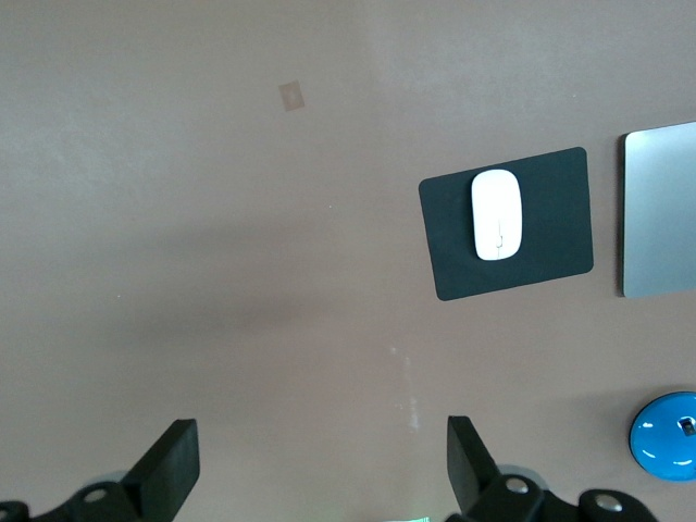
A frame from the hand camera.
Work out how far left or right the mouse is from the claw.
(1) left: 18.9 cm
(2) right: 18.9 cm
(2)
Q: Based on the wrist camera image, which vertical direction must the end effector shift to point directly at the mouse?
(1) down
(2) up
(2)
